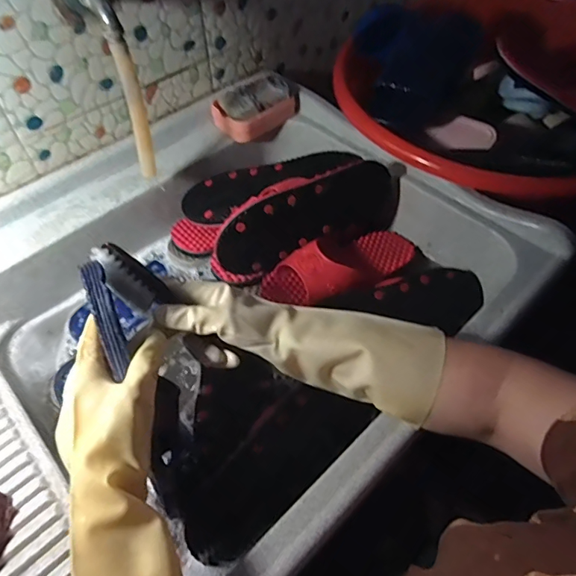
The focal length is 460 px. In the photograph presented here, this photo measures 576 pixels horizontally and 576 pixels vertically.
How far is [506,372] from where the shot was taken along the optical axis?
375mm

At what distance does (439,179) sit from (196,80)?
1.293 ft

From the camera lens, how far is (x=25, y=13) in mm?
501

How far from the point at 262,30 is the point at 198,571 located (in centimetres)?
75.6

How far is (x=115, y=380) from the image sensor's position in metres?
0.386

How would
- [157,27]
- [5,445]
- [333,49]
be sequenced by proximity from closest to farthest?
[5,445] < [157,27] < [333,49]

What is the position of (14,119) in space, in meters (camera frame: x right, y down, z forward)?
(-0.331, -0.203, 0.554)

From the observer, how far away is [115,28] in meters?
0.489

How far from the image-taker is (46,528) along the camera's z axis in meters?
0.425

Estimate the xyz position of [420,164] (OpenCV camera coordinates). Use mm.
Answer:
(184, -172, 638)

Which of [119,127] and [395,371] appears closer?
[395,371]

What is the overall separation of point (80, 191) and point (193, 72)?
0.245m

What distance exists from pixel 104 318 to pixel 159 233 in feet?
1.147

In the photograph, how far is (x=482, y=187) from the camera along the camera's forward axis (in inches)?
24.31

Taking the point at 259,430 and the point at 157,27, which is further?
the point at 157,27

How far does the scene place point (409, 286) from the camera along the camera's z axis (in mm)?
607

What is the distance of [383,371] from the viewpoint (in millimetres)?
405

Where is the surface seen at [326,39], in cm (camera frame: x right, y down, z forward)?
(7.2, -46.6, 86.0)

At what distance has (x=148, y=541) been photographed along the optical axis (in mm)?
326

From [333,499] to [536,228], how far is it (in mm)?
405

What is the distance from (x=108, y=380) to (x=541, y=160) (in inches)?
23.69

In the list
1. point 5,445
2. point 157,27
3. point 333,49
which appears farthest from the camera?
point 333,49

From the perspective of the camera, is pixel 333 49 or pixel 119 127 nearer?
pixel 119 127
